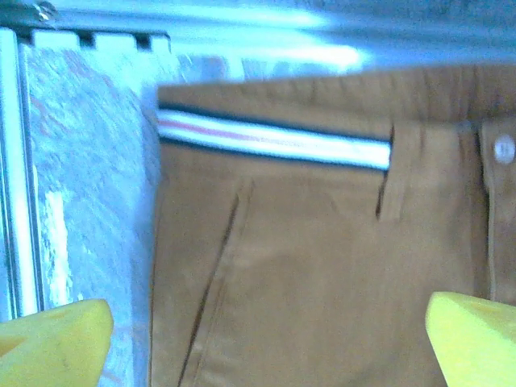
Along the gripper's forward direction, how far do the fingertips have left to the button near (504,148) (centimeters)?

The fingertips would come level with the button near (504,148) after a forward move of 15 centimeters.

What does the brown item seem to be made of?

Woven fabric

Is the button near (504,148) right of the gripper or left of it?

Relative to the end effector, the button near (504,148) falls on the right.

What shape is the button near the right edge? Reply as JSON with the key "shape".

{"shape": "round"}

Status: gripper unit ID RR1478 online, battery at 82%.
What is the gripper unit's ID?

RR1478

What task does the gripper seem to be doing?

Handling a piece of clothing

